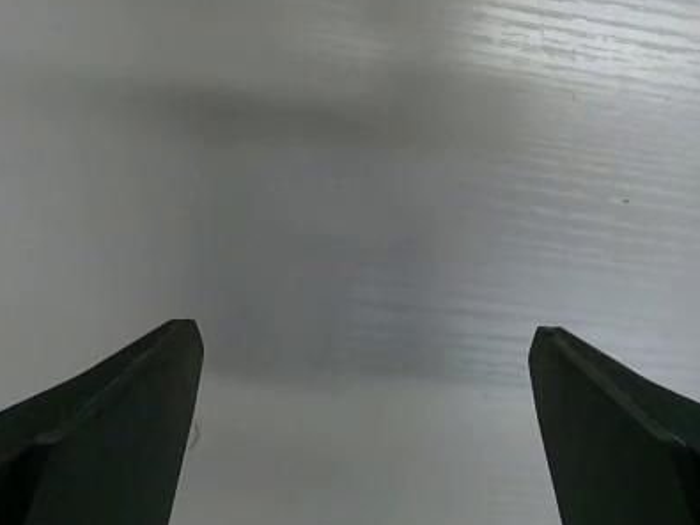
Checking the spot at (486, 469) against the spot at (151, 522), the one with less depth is the spot at (151, 522).
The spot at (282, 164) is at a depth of twenty-one centimetres.
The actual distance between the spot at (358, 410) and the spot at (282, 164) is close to nine centimetres.
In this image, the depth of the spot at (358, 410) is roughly twenty-four centimetres.
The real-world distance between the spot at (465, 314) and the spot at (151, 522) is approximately twelve centimetres.
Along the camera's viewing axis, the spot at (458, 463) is twenty-four centimetres out.
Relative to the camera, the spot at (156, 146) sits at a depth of twenty-one centimetres.
